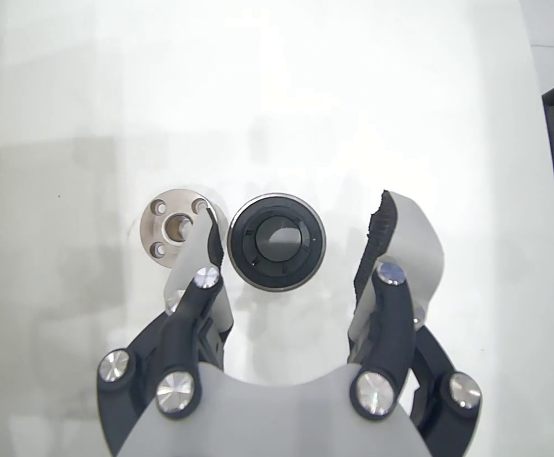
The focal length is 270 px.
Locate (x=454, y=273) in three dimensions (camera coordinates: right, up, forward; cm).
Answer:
(13.7, -3.5, 20.0)

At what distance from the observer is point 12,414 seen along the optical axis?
212 millimetres

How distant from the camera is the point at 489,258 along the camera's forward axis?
0.651ft

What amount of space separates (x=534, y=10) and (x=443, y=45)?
1.213m

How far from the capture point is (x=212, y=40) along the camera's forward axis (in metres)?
0.206

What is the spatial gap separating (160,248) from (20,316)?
140 mm

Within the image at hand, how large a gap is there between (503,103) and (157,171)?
0.292m

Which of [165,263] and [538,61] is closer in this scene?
[165,263]

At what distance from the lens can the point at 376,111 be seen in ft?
0.661

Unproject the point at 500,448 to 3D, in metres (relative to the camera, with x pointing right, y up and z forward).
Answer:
(0.180, -0.180, 0.198)

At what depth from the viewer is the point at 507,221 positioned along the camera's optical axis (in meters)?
0.198

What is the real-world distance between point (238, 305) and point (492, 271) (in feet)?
0.663

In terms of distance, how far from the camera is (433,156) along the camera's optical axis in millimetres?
200

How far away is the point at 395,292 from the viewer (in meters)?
0.074

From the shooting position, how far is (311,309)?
0.669 ft

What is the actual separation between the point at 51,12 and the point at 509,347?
1.583 ft

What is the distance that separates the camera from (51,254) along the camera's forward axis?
0.212 metres

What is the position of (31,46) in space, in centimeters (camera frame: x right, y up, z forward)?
(-21.9, 16.0, 21.2)

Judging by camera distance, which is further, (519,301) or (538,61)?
(538,61)

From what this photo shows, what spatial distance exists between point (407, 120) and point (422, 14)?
3.89 inches
